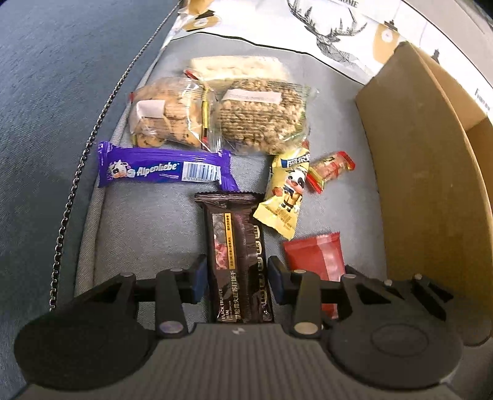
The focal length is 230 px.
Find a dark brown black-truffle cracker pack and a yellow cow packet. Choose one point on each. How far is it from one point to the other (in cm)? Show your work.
Dark brown black-truffle cracker pack: pixel (238, 286), depth ≈ 14.1 cm
Yellow cow packet: pixel (278, 211), depth ≈ 16.6 cm
Gap in the image plane ≈ 5.6 cm
Depth gap = 16.6 - 14.1 = 2.5 cm
Distance = √(gap in the image plane² + depth gap²) = √(5.6² + 2.5²) = 6.1 cm
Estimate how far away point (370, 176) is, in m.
0.237
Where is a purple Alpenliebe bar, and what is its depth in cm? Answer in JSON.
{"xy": [119, 163], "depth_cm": 15.8}
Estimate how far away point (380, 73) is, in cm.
22.2
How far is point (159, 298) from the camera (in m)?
0.074
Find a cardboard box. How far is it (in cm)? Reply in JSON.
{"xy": [430, 136], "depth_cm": 15.5}
